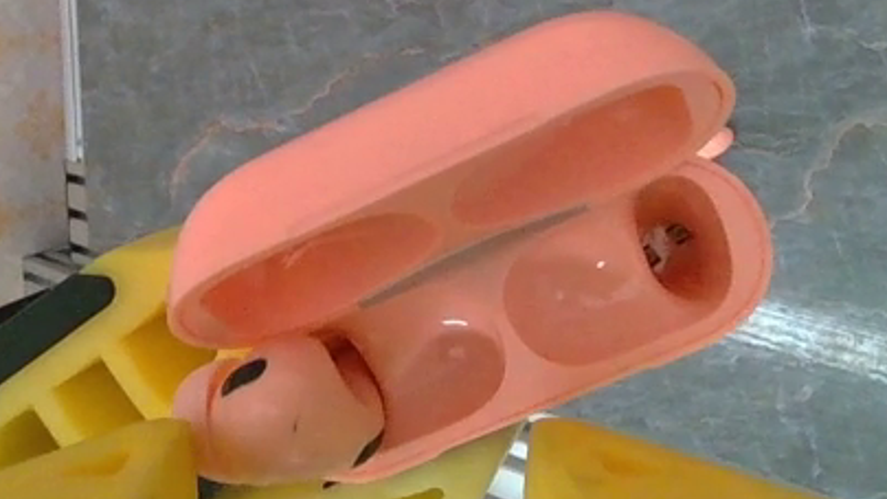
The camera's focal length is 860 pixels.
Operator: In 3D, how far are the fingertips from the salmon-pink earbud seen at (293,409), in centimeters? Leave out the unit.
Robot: 1.0
